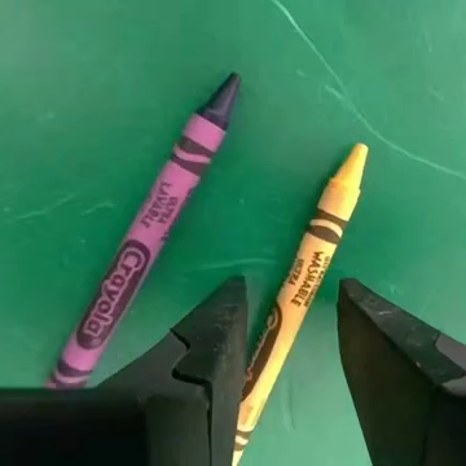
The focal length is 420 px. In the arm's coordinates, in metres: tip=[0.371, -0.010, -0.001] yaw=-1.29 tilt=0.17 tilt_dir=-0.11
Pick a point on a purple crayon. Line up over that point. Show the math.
Purple crayon: pixel (145, 253)
Spot straight below the gripper: (301, 301)
Gap right in the picture ≈ -0.038 m
Gap up in the picture ≈ 0.014 m
Picture right, in the arm's axes = (cos(yaw), sin(yaw)) = (cos(-1.29), sin(-1.29)) = (0.277, -0.961)
Picture up, in the arm's axes = (-sin(yaw), cos(yaw)) = (0.961, 0.277)
Move = gap right × picture right + gap up × picture up = -0.038 × (0.277, -0.961) + 0.014 × (0.961, 0.277) = (0.003, 0.040) m
Target = tip + move = (0.371, -0.010) + (0.003, 0.040) = (0.374, 0.030) m
Length of the move = √(0.003² + 0.040²) = 0.040 m
Lined up already (within 0.02 m)? 0.040 ≥ 0.02, so no
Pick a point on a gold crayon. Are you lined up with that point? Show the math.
Gold crayon: pixel (300, 280)
Spot straight below the gripper: (301, 301)
Gap right in the picture ≈ 0.000 m
Gap up in the picture ≈ 0.006 m
Picture right, in the arm's axes = (cos(yaw), sin(yaw)) = (cos(-1.29), sin(-1.29)) = (0.277, -0.961)
Picture up, in the arm's axes = (-sin(yaw), cos(yaw)) = (0.961, 0.277)
Move = gap right × picture right + gap up × picture up = 0.000 × (0.277, -0.961) + 0.006 × (0.961, 0.277) = (0.006, 0.002) m
Target = tip + move = (0.371, -0.010) + (0.006, 0.002) = (0.377, -0.008) m
Length of the move = √(0.006² + 0.002²) = 0.006 m
Lined up (within 0.02 m)? 0.006 < 0.02, so yes
